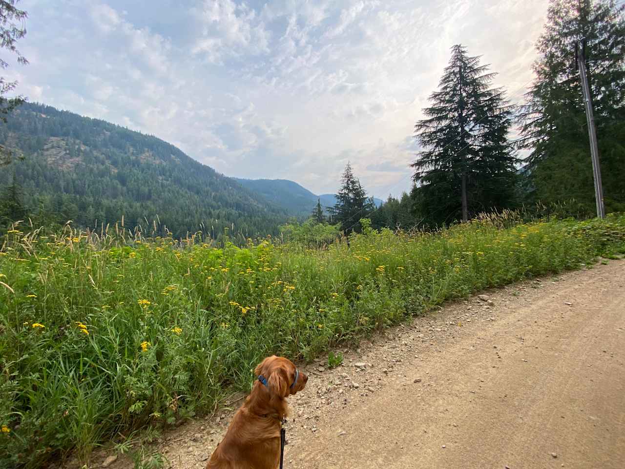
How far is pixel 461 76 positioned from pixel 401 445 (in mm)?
23963

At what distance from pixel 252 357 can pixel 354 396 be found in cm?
113

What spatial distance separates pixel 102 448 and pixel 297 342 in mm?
1852

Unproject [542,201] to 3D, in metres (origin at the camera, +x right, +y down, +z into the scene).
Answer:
(15.24, -2.22, 17.88)

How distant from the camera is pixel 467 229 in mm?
7984

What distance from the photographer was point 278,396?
1.84m

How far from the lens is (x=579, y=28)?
1545cm

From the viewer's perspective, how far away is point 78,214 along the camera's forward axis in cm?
4559

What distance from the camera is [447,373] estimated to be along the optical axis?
2.82 meters

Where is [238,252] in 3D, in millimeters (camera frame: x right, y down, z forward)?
(-1358, 327, 4945)

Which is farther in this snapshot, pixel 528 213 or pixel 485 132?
pixel 485 132

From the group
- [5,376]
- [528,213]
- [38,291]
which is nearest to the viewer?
[5,376]

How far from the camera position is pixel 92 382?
7.32ft

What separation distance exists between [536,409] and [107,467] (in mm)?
3334

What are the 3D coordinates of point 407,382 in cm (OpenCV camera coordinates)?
(96, 150, 273)

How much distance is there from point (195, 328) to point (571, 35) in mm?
24292

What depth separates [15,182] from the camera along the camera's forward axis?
21.2m

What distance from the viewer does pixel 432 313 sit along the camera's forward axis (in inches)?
166

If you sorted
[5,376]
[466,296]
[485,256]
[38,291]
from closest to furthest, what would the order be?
1. [5,376]
2. [38,291]
3. [466,296]
4. [485,256]

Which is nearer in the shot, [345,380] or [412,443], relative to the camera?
[412,443]

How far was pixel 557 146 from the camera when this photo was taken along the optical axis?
17.2 meters

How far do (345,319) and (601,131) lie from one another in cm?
2137

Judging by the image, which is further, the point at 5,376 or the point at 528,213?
the point at 528,213
